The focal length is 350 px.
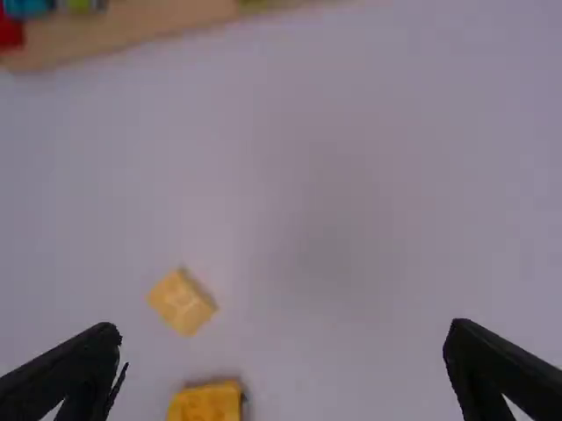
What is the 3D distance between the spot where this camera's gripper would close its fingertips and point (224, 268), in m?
0.206

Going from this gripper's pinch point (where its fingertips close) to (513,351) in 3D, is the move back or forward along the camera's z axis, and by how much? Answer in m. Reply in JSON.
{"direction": "back", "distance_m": 0.024}

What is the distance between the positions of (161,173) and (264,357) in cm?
18.1

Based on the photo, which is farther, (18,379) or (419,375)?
(419,375)

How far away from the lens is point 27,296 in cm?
29.2

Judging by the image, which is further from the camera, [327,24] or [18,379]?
[327,24]

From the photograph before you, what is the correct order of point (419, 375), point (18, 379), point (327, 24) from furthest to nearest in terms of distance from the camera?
point (327, 24)
point (419, 375)
point (18, 379)

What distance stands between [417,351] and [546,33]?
0.310 m

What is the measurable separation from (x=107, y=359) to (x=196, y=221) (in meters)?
0.212

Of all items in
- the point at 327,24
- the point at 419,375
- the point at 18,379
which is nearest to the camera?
the point at 18,379

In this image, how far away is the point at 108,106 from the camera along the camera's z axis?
304mm

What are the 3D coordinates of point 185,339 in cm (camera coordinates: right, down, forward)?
(-8.1, 10.6, 29.0)

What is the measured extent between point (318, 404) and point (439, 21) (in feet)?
1.168

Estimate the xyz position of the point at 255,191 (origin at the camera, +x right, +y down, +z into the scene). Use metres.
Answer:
(-0.023, -0.020, 0.299)

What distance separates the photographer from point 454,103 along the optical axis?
1.005ft

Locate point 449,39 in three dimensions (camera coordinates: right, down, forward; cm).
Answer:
(15.2, -15.9, 31.1)

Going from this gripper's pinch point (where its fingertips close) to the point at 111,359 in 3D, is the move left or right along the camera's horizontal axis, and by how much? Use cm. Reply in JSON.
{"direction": "left", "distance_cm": 4.6}

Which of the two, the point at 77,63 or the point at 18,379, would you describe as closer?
the point at 18,379

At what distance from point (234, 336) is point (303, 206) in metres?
0.125

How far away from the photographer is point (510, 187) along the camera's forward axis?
301 mm

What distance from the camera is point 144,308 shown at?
0.957 feet

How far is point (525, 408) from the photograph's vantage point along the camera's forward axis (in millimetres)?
66

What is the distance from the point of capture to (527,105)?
12.09 inches

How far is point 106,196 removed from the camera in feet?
0.979

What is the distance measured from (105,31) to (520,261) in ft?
1.372

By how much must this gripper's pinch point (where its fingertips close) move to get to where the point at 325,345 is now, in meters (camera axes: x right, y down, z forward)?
(0.036, 0.075, 0.195)

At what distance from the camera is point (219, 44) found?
30.9 centimetres
